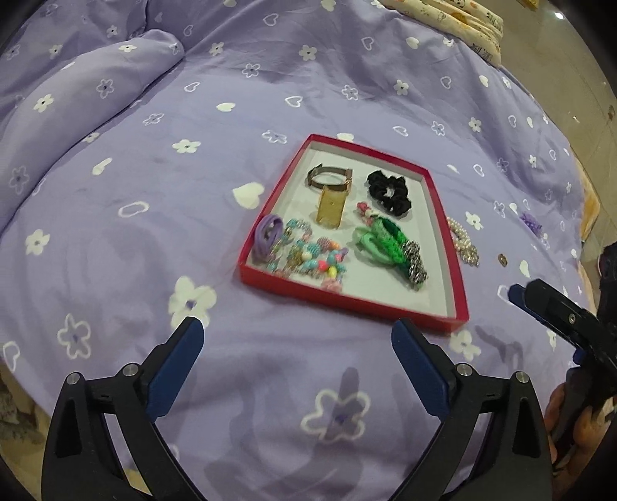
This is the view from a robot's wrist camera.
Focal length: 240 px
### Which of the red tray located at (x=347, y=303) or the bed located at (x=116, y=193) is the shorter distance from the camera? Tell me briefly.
It's the red tray.

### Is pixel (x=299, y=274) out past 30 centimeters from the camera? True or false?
False.

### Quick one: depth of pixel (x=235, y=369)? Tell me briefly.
13.9 centimeters or so.

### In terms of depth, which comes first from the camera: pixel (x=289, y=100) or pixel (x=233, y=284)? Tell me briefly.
It's pixel (x=233, y=284).

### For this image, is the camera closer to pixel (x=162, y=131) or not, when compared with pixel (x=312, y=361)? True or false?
False.

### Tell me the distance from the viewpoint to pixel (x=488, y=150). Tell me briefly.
I'd say 46.1 centimeters.

